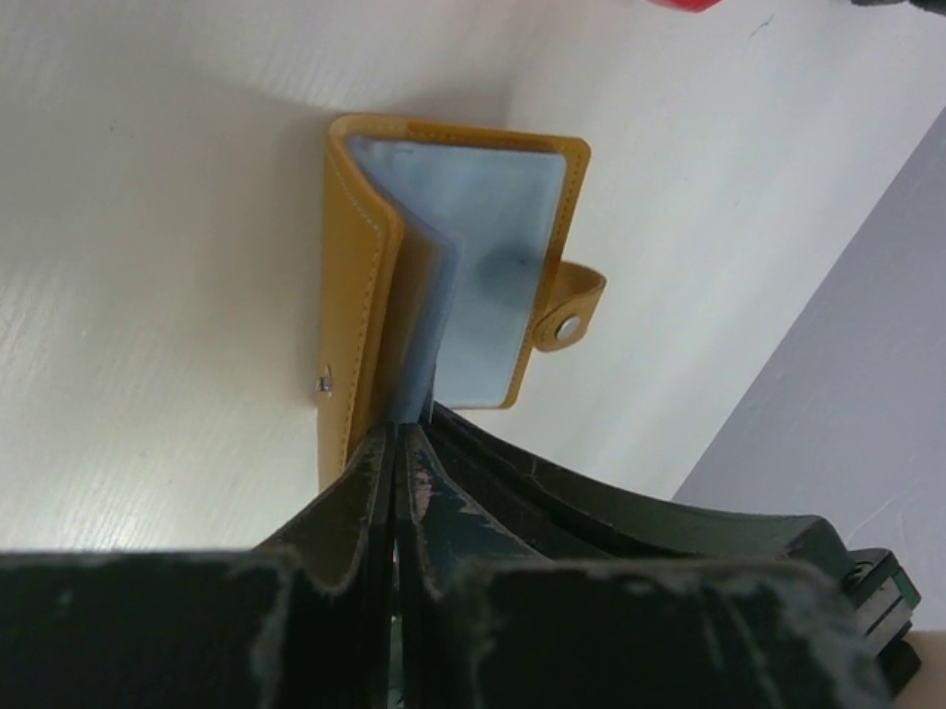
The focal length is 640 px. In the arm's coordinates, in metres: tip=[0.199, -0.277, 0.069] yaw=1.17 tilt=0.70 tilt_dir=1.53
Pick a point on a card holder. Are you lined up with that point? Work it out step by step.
Card holder: pixel (451, 288)
Going straight down, the gripper lands at: (346, 393)
Error right in the image ≈ 0.021 m
Error up in the image ≈ 0.031 m
Image right, in the arm's axes = (cos(yaw), sin(yaw)) = (cos(1.17), sin(1.17)) = (0.390, 0.921)
Image up, in the arm's axes = (-sin(yaw), cos(yaw)) = (-0.921, 0.390)
Move = error right × image right + error up × image up = 0.021 × (0.390, 0.921) + 0.031 × (-0.921, 0.390) = (-0.020, 0.031) m
Goal = tip + move = (0.199, -0.277) + (-0.020, 0.031) = (0.179, -0.246) m
Distance to move = √((-0.020)² + 0.031²) = 0.037 m
Lined up (within 0.02 m)? 0.037 ≥ 0.02, so no
